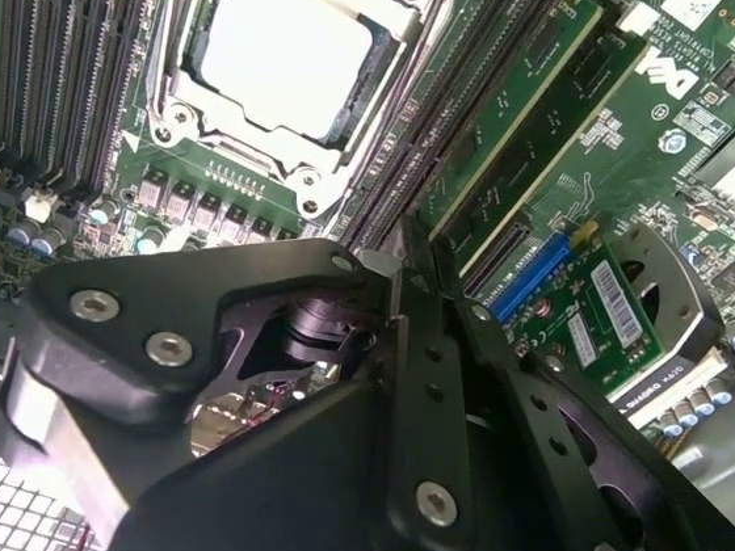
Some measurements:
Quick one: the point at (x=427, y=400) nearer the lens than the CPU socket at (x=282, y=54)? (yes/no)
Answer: Yes
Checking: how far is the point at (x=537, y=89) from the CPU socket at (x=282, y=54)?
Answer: 74 millimetres
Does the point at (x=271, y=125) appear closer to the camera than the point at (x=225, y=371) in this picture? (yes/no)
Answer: No
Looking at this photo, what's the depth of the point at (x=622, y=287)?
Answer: 150 millimetres
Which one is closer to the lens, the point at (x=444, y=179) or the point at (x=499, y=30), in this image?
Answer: The point at (x=499, y=30)
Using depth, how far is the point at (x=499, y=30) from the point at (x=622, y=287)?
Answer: 83 millimetres
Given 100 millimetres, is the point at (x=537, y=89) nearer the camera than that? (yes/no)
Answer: No
